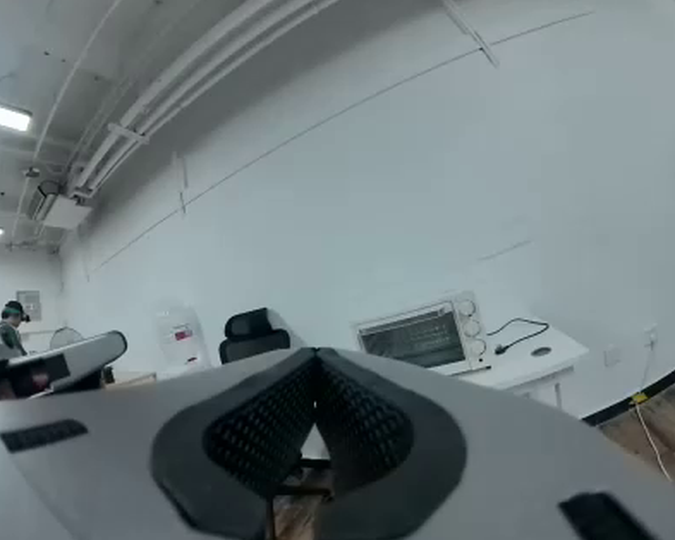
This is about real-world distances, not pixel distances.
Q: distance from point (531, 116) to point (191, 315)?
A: 2.61 metres
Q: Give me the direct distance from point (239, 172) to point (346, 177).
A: 0.85 metres
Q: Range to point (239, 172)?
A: 1.72 metres
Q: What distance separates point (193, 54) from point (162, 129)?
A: 1.44 metres
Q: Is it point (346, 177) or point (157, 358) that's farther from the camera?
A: point (157, 358)
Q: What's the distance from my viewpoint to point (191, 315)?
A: 1.93 metres
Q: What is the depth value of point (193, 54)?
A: 1.14 metres
